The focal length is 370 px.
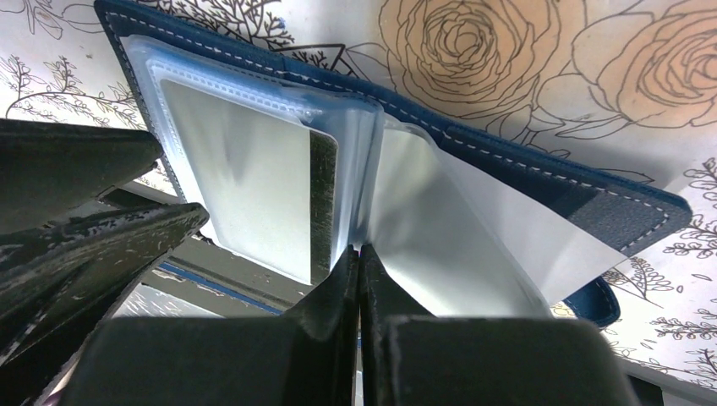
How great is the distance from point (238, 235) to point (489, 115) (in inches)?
4.40

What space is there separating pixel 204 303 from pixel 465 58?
270 millimetres

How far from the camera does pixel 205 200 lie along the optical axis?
0.472ft

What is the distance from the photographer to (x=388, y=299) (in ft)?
0.292

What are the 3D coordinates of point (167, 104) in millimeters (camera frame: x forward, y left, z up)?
(110, 59, 31)

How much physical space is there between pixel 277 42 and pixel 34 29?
0.091 metres

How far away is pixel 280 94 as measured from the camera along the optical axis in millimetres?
93

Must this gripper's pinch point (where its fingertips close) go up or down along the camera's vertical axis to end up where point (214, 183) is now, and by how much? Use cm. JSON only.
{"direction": "up", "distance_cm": 2.7}

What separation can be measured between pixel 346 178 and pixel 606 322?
105 millimetres

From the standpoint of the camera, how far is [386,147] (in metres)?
0.098

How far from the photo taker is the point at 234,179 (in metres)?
0.126

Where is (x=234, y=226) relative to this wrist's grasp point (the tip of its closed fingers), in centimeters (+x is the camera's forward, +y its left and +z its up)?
(0.1, 5.2, 1.0)

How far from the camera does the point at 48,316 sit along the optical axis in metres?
0.094

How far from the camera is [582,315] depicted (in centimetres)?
12.9

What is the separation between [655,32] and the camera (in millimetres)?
65

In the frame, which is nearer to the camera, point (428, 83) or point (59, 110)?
point (428, 83)

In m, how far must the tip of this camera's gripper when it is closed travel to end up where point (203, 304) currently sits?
0.196

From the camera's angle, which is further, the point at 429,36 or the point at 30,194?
the point at 30,194

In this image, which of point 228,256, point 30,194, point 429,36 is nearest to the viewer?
point 429,36

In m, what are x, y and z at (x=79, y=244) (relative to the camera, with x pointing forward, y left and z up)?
(0.084, 0.066, -0.009)

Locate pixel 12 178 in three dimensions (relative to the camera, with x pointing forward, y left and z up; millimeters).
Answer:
(96, 93, 8)

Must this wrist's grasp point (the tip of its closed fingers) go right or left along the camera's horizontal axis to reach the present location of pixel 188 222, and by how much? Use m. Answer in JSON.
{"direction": "left", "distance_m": 0.054}

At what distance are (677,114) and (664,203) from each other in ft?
0.077

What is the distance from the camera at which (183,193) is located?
0.158 meters

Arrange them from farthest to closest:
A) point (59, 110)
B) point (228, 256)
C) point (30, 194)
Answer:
point (228, 256)
point (59, 110)
point (30, 194)

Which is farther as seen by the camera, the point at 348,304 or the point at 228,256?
the point at 228,256
